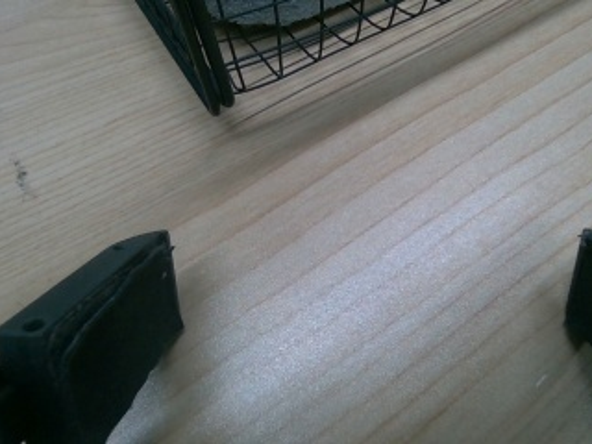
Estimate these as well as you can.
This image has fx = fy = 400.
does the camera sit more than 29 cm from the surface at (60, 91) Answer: No.
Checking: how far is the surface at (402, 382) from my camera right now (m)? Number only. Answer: 0.090
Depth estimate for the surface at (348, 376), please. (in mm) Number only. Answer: 92
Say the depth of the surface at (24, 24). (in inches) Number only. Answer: 6.2
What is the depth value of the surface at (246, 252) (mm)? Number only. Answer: 108
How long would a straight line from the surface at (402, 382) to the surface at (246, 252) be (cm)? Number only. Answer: 5.0
